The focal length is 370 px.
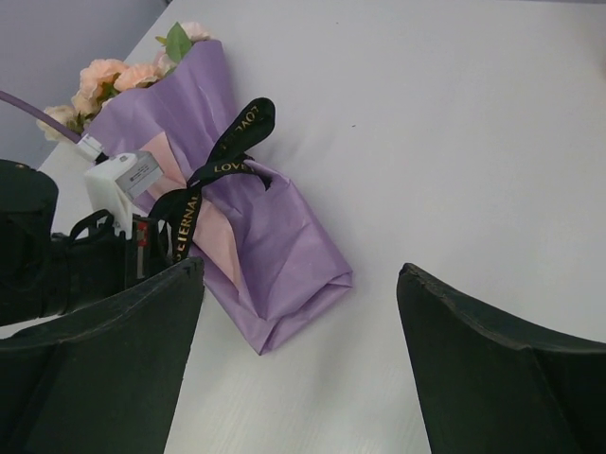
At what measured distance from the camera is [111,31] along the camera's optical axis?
0.686 m

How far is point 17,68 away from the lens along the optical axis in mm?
578

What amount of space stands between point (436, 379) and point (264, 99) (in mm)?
342

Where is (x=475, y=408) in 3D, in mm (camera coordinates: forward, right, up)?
(81, 38, -40)

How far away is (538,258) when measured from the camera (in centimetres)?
34.3

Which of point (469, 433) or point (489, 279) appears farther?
point (489, 279)

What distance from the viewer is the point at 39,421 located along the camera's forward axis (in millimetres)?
62

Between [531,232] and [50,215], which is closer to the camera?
[50,215]

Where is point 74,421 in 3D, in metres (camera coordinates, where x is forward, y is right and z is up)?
(0.069, -0.043, -0.037)

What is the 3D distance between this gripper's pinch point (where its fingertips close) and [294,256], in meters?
0.201

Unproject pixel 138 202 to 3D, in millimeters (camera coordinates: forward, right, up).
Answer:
(416, -187, 27)

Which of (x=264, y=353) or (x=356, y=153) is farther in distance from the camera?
(x=356, y=153)

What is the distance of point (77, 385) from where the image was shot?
0.068m

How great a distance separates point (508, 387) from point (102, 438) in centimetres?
8.4

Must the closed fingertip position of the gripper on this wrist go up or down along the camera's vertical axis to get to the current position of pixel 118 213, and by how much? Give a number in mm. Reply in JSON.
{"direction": "up", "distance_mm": 29}

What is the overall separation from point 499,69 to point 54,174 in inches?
25.46

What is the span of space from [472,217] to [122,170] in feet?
1.075

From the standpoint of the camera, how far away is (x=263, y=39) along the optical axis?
0.582m

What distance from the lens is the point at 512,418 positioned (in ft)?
0.223

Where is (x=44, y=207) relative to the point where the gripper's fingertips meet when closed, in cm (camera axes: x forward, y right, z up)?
(7.5, -15.6, 3.0)

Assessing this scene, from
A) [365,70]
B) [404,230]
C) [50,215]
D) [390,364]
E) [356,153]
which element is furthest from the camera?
[365,70]

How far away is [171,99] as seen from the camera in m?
0.448

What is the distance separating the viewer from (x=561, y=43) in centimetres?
44.2

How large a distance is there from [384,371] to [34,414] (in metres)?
0.314

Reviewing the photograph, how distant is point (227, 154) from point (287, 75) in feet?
0.693

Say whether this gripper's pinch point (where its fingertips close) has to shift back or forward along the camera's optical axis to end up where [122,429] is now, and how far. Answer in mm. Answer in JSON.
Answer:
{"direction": "back", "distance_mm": 64}

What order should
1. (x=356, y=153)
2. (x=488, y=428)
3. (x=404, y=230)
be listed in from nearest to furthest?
(x=488, y=428)
(x=404, y=230)
(x=356, y=153)
